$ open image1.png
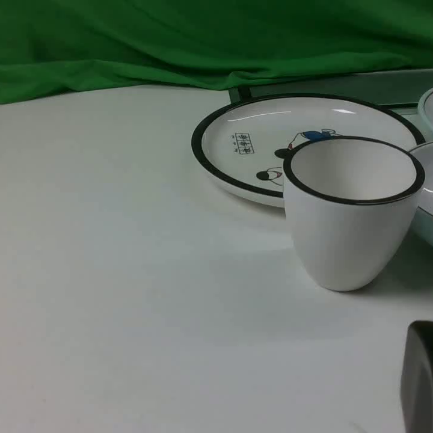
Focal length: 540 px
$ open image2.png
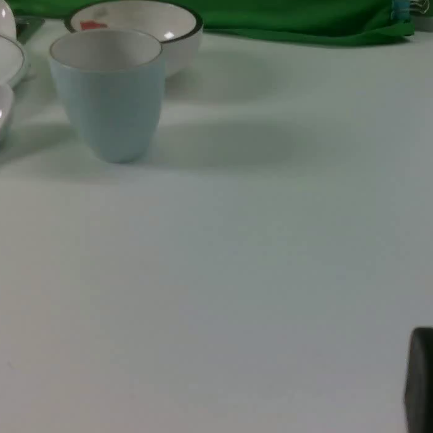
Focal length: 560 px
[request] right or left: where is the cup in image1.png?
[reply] right
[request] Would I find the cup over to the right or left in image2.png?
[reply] left
